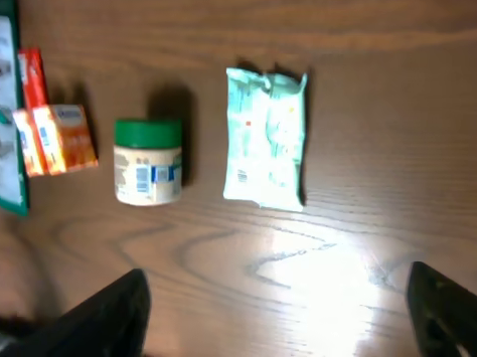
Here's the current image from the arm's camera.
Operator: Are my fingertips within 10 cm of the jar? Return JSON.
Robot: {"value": false}
